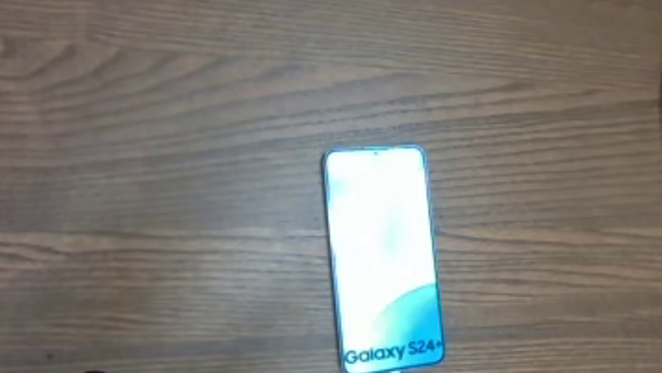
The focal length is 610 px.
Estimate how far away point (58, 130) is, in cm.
38.1
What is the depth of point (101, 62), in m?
0.394
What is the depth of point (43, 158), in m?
0.376
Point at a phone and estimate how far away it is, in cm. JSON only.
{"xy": [375, 175], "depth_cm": 43.3}
